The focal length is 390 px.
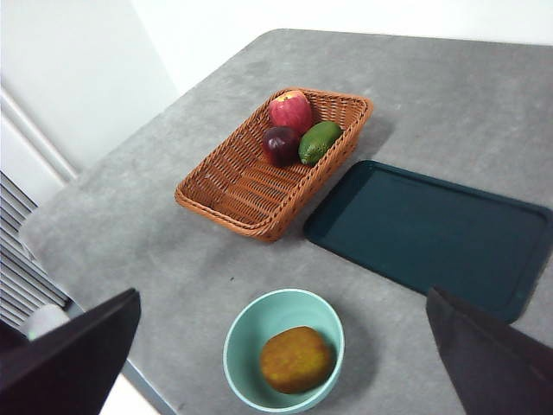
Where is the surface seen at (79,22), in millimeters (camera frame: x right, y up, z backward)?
(-662, 596, -1265)

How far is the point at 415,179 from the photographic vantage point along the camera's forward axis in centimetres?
53.7

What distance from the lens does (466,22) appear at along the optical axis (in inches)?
28.62

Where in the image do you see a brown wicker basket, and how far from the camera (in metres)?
(251,186), 0.618 metres

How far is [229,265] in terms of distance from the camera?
53.3 cm

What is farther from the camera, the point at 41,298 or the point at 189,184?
the point at 41,298

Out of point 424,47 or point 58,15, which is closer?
point 424,47

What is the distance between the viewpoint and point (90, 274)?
601 mm

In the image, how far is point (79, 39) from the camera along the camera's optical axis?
4.231 feet

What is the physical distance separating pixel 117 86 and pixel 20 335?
111.7cm

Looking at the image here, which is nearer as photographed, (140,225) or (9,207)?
(140,225)

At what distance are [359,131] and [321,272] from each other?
0.233 meters

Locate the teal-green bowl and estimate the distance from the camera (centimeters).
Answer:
[259,325], 42.3 centimeters

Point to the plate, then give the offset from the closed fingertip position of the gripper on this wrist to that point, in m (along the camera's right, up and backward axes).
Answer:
[432, 229], offset (0.180, 0.001, -0.353)

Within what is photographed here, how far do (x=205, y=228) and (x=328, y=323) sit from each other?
26.6cm

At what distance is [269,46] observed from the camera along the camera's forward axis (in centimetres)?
97.7

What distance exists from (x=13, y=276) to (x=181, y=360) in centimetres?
130.7

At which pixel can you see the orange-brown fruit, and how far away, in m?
[296,360], 0.376 m

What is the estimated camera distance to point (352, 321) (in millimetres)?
433

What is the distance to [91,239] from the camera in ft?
2.154

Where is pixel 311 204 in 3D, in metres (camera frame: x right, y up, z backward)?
(0.041, 0.003, -0.568)
